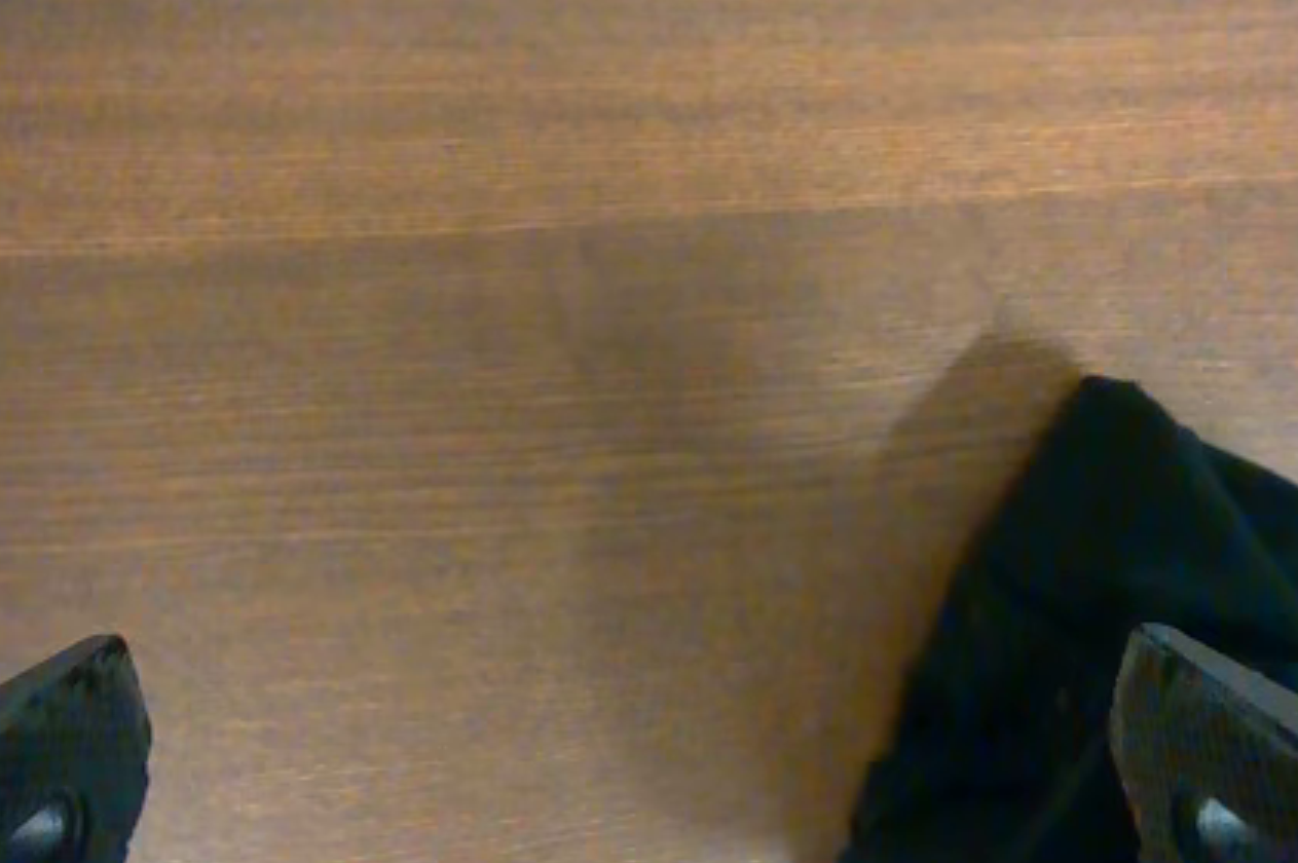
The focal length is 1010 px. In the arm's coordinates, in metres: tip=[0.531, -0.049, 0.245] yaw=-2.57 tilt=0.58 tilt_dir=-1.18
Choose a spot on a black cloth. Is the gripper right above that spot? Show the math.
Black cloth: pixel (1151, 531)
Where the gripper would land: (552, 509)
Error right in the picture ≈ 0.197 m
Error up in the picture ≈ -0.006 m
Picture right, in the arm's axes = (cos(yaw), sin(yaw)) = (cos(-2.57), sin(-2.57)) = (-0.841, -0.541)
Picture up, in the arm's axes = (-sin(yaw), cos(yaw)) = (0.541, -0.841)
Move = error right × picture right + error up × picture up = 0.197 × (-0.841, -0.541) + (-0.006) × (0.541, -0.841) = (-0.169, -0.102) m
Target = tip + move = (0.531, -0.049) + (-0.169, -0.102) = (0.362, -0.151) m
Length of the move = √((-0.169)² + (-0.102)²) = 0.197 m
Lined up (within 0.02 m)? 0.197 ≥ 0.02, so no
